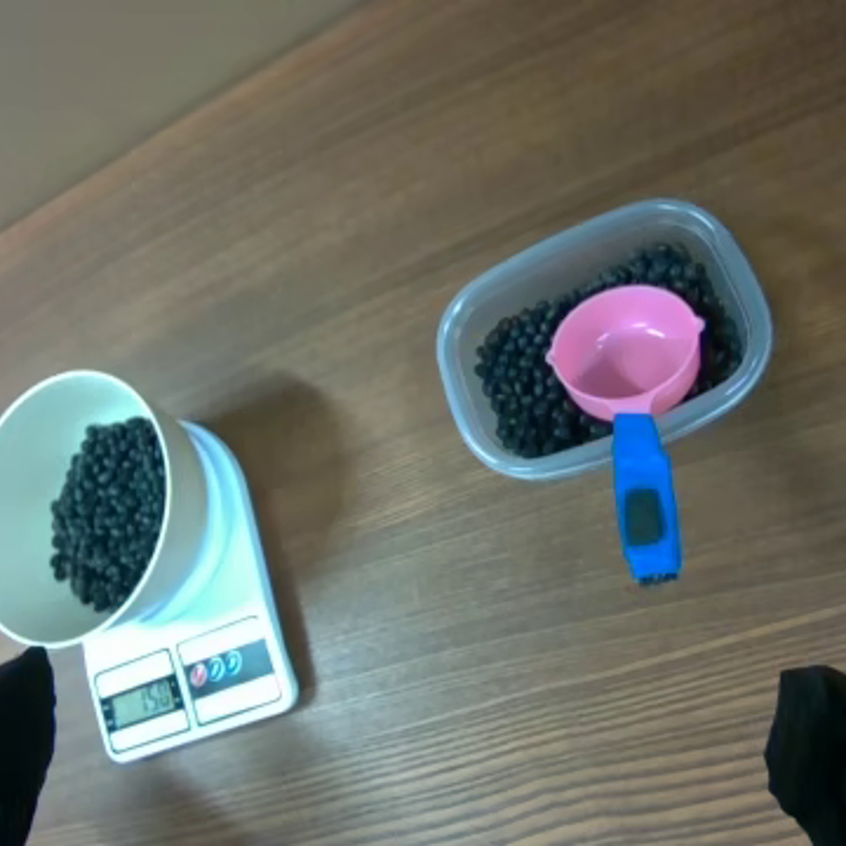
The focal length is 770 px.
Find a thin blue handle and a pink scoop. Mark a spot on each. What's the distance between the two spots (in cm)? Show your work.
Thin blue handle: at (645, 468), depth ≈ 34.5 cm
Pink scoop: at (623, 353), depth ≈ 41.4 cm
Difference across the image ≈ 5.9 cm
Depth difference = 41.4 - 34.5 = 6.9 cm
Total distance = √(difference across the image² + depth difference²) = √(5.9² + 6.9²) = 9.1 cm
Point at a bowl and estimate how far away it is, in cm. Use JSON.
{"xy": [85, 398], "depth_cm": 49.5}
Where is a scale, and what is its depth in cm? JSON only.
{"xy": [189, 668], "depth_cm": 49.7}
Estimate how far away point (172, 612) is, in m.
0.498
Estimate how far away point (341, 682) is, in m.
0.478
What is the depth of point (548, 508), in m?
0.449
